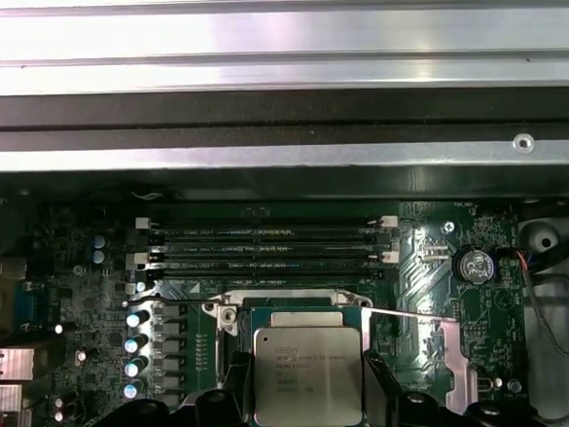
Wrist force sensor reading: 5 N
how far is it the cpu at x=307, y=373 to the spot at x=54, y=39
Roughly 11.3 inches.
How far does the spot at x=202, y=37 lie from the point of view of this shot?
Roughly 10.7 inches.
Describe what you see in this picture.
A green circuit board with a square metal-topped processor, long black memory slots and a round battery sits inside a metal case, with black gripper fingers at the bottom edge.
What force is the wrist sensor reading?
5 N
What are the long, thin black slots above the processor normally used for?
Holding memory modules
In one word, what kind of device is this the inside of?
Computer
Tell me how far into the scene the cpu at x=307, y=373 sits, measured from the camera.
Roughly 5.7 inches.
Based on this photo, what's the distance between the spot at x=40, y=195 and the spot at x=71, y=299?
Roughly 2.7 inches.
